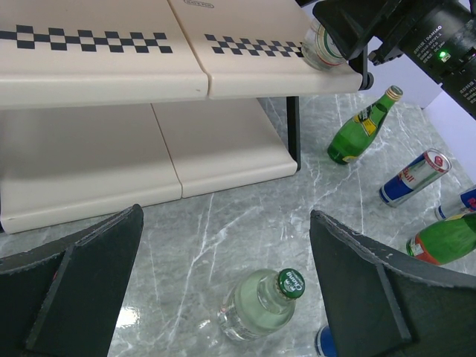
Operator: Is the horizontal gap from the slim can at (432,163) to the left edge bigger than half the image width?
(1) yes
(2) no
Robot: (1) yes
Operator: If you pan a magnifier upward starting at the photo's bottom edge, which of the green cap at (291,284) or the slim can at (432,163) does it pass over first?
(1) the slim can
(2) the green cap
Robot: (2) the green cap
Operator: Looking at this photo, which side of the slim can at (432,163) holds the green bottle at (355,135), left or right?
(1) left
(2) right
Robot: (1) left
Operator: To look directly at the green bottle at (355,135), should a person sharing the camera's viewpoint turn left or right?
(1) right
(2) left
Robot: (1) right
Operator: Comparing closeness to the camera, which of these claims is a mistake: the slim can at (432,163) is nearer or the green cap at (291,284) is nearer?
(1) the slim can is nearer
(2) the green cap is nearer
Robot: (1) the slim can is nearer
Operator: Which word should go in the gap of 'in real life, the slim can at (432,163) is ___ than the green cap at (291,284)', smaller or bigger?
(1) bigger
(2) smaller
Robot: (1) bigger
